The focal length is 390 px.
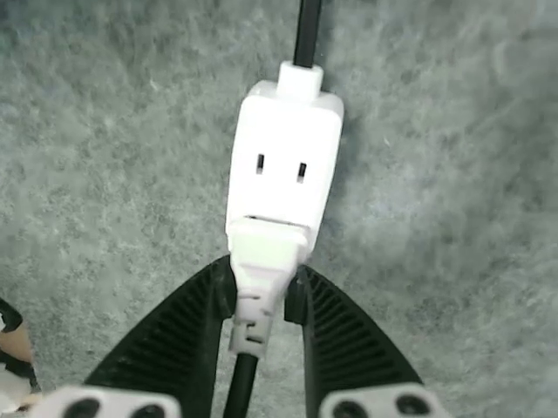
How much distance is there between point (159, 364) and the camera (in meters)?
0.08

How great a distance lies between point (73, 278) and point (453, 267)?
16.0 cm

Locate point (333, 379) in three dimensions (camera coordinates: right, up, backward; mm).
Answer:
(10, -36, -84)

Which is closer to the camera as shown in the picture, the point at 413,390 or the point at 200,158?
the point at 413,390

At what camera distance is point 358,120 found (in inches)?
4.70

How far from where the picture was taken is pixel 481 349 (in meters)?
0.16

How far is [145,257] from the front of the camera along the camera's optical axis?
0.539 feet

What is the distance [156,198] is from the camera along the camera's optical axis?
5.80 inches

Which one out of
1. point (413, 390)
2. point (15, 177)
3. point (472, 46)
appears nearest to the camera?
point (413, 390)

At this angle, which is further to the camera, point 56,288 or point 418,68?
point 56,288

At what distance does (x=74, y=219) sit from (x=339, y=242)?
0.11m

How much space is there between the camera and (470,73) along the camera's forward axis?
10.7cm

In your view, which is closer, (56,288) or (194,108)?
(194,108)

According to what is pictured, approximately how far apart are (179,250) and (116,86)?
6.6 centimetres

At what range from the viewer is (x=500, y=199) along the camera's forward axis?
0.12 m

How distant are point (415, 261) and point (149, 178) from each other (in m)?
0.10

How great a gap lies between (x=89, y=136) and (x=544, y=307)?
175mm

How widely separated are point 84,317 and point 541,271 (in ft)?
0.65

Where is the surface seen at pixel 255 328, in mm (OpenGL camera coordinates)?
(-10, -36, -119)

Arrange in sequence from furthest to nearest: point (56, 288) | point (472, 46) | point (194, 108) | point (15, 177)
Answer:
point (56, 288)
point (15, 177)
point (194, 108)
point (472, 46)

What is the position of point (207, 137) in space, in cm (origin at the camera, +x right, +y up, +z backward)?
(-2.6, 2.4, -13.1)

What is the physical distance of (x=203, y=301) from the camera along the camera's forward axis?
4.14 inches

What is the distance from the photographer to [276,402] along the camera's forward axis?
0.20 meters
